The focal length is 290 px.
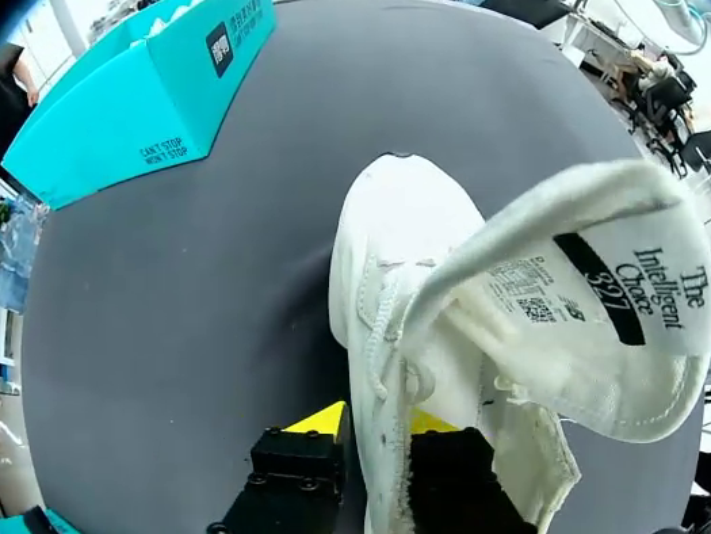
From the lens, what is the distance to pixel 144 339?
0.570 feet

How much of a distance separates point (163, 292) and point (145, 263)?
3.7 cm

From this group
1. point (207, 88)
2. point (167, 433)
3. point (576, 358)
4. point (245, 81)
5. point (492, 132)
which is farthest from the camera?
point (245, 81)

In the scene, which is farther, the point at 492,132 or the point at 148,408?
the point at 492,132

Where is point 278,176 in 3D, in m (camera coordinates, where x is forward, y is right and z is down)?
(0.223, -0.064, -0.075)

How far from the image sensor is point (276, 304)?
18.5cm

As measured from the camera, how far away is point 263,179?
223 mm

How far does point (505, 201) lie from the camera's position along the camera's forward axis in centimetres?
21.9

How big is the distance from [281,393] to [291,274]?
0.261 ft

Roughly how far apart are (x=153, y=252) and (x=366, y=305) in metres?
0.202

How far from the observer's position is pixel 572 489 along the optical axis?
127mm

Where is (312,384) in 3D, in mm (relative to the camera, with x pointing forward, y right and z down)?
(167, -28, 72)

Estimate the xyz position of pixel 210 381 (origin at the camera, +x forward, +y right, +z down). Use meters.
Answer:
(0.165, -0.100, 0.075)

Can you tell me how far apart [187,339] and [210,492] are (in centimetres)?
11.3

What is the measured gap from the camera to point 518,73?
1.042ft

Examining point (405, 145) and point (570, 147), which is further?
point (570, 147)

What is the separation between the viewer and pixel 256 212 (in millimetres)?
211

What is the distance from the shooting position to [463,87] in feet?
0.928

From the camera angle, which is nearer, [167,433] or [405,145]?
[167,433]

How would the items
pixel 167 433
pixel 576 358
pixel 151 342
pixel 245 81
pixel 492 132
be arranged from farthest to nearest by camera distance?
1. pixel 245 81
2. pixel 492 132
3. pixel 151 342
4. pixel 167 433
5. pixel 576 358

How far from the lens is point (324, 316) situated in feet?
0.598

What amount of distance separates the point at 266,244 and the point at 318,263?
0.043 metres

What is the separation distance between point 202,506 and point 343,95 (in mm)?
389
